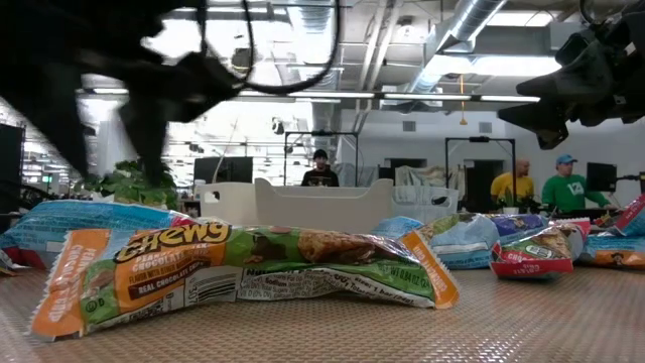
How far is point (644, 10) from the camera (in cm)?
37.3
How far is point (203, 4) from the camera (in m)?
0.205
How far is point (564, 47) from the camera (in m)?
0.405
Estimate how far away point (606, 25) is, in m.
0.355
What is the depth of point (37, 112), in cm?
15.0
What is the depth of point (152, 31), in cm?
20.6
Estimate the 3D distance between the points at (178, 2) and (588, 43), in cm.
43.0
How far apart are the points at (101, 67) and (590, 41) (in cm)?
47.9
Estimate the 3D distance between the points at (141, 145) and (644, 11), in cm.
53.3
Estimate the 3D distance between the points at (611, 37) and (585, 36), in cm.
5.9
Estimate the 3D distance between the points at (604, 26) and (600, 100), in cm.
9.5
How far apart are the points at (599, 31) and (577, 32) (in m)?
0.020
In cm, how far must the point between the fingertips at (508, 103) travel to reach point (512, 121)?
3.3
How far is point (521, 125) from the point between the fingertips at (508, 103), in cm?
4.3
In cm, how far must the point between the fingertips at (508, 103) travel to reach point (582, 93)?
6.9
